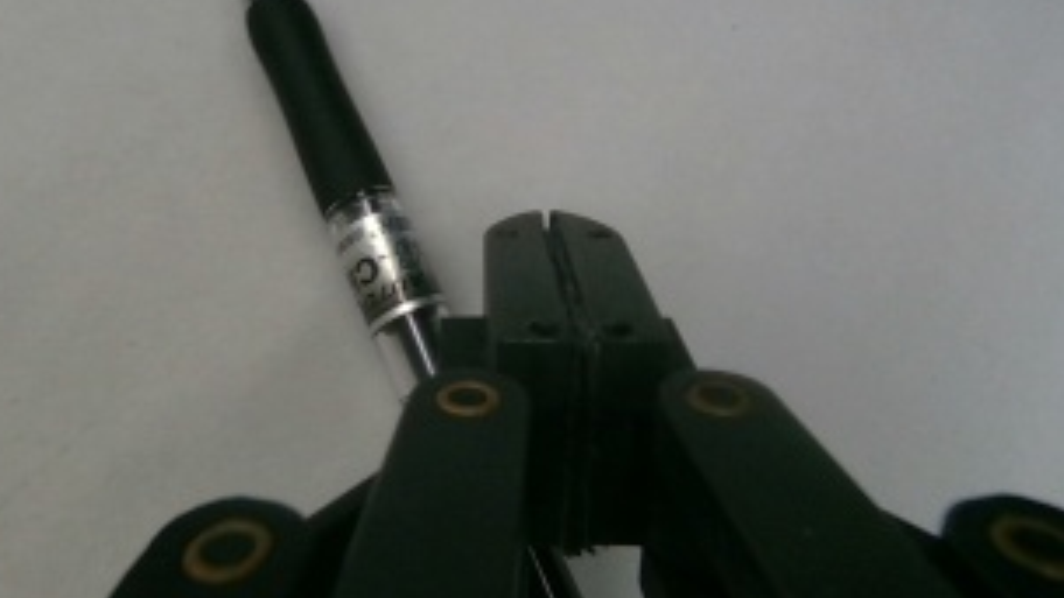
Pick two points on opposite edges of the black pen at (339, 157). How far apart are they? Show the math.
True size ≈ 1.1 cm
Opposite edges: (306, 172), (370, 143)
Apparent size = √((370 − 306)² + (172 − 143)²) = 70 px
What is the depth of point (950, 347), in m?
0.117
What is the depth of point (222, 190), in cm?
12.1
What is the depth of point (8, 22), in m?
0.130
